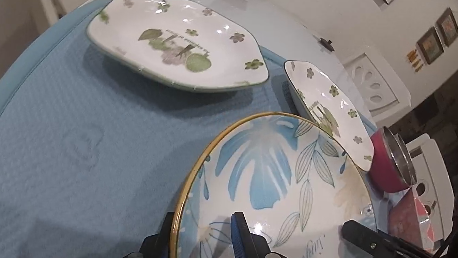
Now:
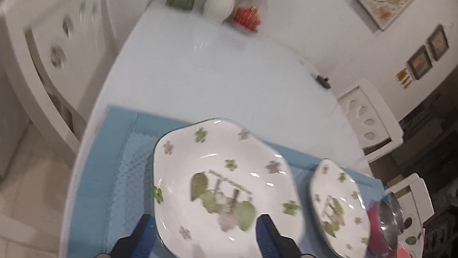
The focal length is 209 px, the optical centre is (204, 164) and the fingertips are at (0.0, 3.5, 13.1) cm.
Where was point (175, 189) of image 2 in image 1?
[124, 29]
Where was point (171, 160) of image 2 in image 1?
[128, 11]
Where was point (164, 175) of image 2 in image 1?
[116, 15]
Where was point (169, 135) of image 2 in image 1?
out of view
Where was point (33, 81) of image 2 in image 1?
out of view
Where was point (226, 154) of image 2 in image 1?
[189, 25]
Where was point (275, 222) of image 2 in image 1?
[233, 74]
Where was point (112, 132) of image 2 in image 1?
[88, 7]
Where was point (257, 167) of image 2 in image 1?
[221, 38]
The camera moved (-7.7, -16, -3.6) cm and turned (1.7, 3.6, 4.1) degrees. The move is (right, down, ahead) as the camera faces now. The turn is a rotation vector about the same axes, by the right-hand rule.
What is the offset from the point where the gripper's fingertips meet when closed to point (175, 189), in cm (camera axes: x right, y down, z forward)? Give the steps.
In image 1: (124, 29)
Lens distortion: too large to triangulate
Depth by eye: about 21.6 cm
Right of the camera = (x - centre x) * depth / focal length = (175 - 204) * 21.6 / 209 = -3.0 cm
Down from the camera = (y - centre y) * depth / focal length = (189 - 164) * 21.6 / 209 = 2.6 cm
From the fingertips = (right, down, depth) - fingertips = (-3.0, 2.6, 21.6) - (0.0, 3.5, 13.1) = (-3.0, -0.9, 8.5) cm
Between the fingers? no
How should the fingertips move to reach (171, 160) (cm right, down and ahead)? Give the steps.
In image 1: (128, 11)
Lens distortion: too large to triangulate
Depth by eye: about 21.8 cm
Right of the camera = (x - centre x) * depth / focal length = (171 - 204) * 21.8 / 209 = -3.4 cm
Down from the camera = (y - centre y) * depth / focal length = (160 - 164) * 21.8 / 209 = -0.4 cm
From the fingertips = (right, down, depth) - fingertips = (-3.4, -0.4, 21.8) - (0.0, 3.5, 13.1) = (-3.4, -3.9, 8.7) cm
Between the fingers? no
